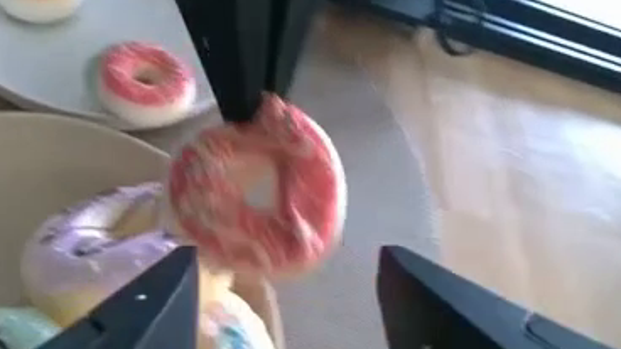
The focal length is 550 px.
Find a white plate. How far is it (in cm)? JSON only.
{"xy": [31, 61], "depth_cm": 29.7}
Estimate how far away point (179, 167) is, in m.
0.143
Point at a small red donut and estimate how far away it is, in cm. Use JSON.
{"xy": [267, 238], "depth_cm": 13.7}
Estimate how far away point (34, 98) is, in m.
0.263
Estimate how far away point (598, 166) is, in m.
0.404
